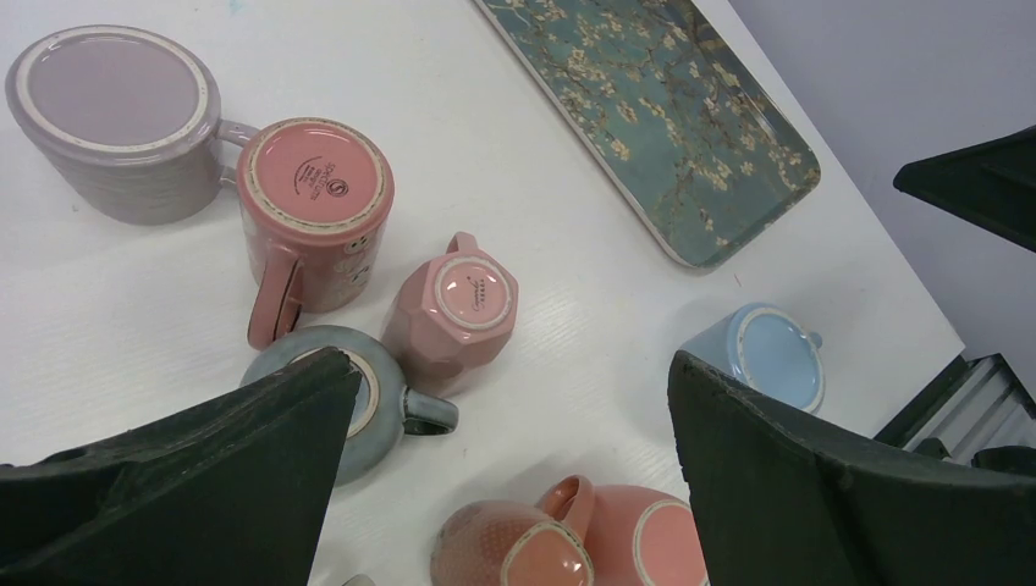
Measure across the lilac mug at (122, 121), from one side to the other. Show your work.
Real size ≈ 10.5 cm
Edge pixels: (62, 175), (195, 56)
Size in the image = √((195 − 62)² + (175 − 56)²) = 178 px
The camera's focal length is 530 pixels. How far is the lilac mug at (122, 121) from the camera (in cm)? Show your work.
Distance from the camera = focal length × real size ÷ size in the image = 530 × 10.5 ÷ 178 = 31.3 cm
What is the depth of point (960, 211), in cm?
25.6
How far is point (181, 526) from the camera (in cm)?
7.6
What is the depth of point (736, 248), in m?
0.57
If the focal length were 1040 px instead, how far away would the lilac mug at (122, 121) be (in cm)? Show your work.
Distance from the camera = focal length × real size ÷ size in the image = 1040 × 10.5 ÷ 178 = 61.3 cm
